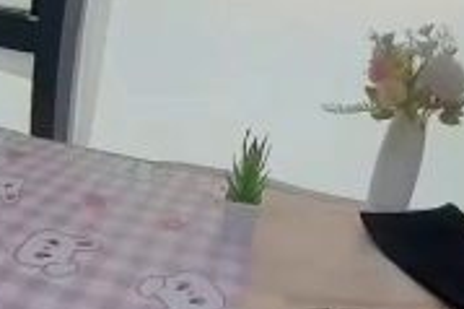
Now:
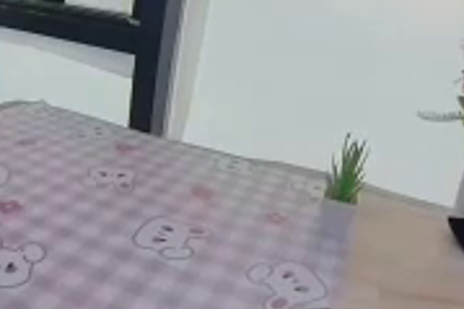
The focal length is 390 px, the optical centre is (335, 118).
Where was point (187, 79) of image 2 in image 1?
[91, 79]
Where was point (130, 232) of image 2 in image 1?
[13, 247]
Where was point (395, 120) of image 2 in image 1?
[298, 114]
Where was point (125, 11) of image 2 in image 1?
[24, 7]
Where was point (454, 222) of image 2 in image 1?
[367, 217]
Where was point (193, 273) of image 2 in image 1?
[78, 290]
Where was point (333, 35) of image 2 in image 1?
[242, 28]
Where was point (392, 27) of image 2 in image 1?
[304, 19]
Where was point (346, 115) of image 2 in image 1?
[246, 111]
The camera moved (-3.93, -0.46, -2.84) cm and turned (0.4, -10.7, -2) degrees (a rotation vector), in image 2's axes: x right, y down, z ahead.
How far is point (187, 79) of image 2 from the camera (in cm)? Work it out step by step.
In image 1: (91, 79)
Lens distortion: too large to triangulate
Depth by eye ≈ 114.7 cm
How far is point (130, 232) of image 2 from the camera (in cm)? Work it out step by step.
In image 1: (13, 247)
Lens distortion: too large to triangulate
Depth by eye ≈ 44.0 cm
